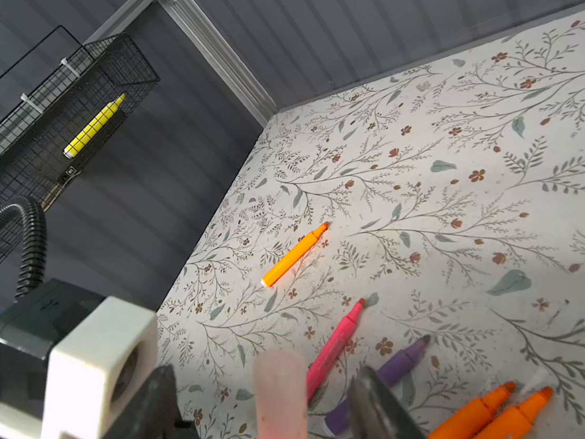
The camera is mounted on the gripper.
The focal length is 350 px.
required lateral move for the pink pen at (335, 346) = Right.
the lone orange pen at (293, 254) left or right of hand = Right.
TCP advance needed to reach the lone orange pen at (293, 254) = 33.3 cm.
gripper advance to level with the pink pen at (335, 346) = 19.1 cm.
